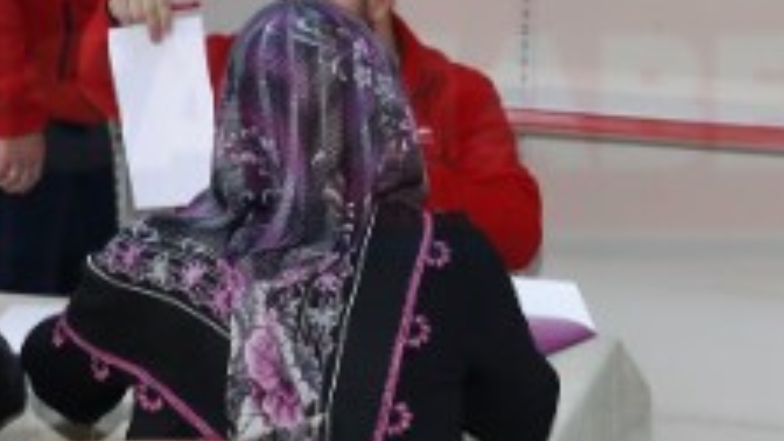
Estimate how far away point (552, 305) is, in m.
2.592
